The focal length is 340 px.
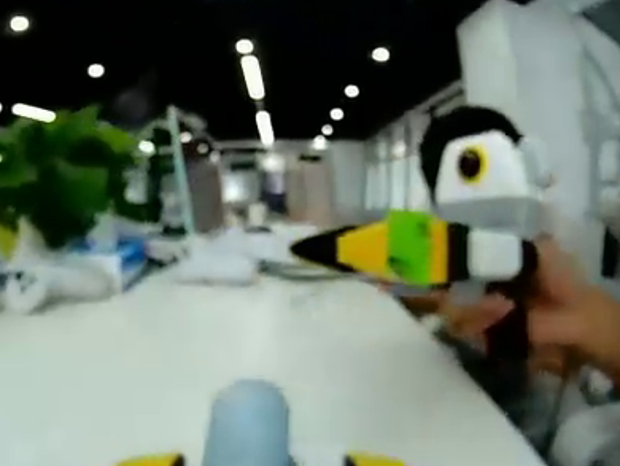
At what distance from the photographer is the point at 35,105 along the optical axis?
142.69 inches

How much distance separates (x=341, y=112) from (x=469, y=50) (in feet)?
11.368

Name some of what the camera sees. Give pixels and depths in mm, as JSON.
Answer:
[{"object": "white table", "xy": [86, 384], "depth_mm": 164}]

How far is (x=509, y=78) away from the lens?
1.992 meters

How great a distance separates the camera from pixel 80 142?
372mm

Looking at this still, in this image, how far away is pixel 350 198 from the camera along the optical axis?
20.553 feet

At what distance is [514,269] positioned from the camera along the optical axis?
0.151 m

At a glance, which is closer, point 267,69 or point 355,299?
point 355,299

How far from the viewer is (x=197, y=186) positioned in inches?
22.69

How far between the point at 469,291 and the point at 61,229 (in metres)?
0.445

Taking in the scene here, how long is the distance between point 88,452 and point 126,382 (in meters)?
0.070

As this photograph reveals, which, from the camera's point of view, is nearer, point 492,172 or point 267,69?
point 492,172

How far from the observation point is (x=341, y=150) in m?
6.241

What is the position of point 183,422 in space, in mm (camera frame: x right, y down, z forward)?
(-63, 94, 142)

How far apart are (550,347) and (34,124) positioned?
618 mm

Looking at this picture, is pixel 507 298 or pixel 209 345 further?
pixel 209 345

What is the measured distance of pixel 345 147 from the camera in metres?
6.232

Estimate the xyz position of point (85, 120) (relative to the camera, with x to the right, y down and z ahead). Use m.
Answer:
(-0.299, -0.174, 0.376)
